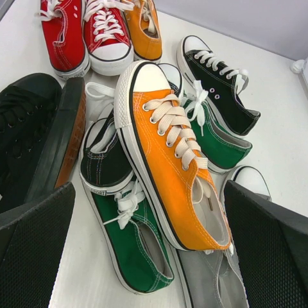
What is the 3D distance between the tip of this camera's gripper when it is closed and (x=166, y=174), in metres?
0.143

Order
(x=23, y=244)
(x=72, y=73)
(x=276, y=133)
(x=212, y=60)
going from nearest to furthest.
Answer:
(x=23, y=244) < (x=72, y=73) < (x=212, y=60) < (x=276, y=133)

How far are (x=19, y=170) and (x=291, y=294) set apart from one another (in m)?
0.307

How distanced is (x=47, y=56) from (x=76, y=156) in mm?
216

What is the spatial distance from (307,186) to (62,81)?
1.668 ft

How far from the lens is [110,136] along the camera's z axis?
1.009ft

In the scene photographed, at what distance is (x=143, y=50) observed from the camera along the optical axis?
0.479 metres

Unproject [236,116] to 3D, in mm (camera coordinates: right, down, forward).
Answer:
(151, -69, 460)

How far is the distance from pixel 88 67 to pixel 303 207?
0.467 metres

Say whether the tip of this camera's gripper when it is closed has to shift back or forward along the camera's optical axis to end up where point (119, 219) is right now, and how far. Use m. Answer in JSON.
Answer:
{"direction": "forward", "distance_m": 0.150}

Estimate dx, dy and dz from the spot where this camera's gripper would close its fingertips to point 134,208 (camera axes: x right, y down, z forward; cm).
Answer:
(-2.0, 4.7, 15.6)

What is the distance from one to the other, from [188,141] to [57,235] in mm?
201

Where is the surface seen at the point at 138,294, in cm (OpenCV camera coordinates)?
(-2.0, 18.3, 32.1)

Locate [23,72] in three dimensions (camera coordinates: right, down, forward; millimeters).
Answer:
(-227, -141, 426)

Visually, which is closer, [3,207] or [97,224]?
[3,207]

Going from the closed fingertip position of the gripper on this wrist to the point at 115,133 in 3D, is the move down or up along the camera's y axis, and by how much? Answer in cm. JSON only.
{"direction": "up", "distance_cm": 4.4}

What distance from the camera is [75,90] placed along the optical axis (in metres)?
0.336

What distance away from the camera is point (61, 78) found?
43.0 centimetres

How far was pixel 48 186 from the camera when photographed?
283mm

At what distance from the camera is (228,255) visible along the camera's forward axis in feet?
0.988

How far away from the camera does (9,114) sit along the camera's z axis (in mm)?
319

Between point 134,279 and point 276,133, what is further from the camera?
point 276,133

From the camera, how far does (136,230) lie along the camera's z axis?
1.034 ft

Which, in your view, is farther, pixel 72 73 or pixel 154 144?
pixel 72 73

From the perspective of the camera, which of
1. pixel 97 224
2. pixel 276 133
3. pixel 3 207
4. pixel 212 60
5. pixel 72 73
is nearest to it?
pixel 3 207

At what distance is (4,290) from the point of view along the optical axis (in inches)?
3.06

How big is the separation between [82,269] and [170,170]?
174 millimetres
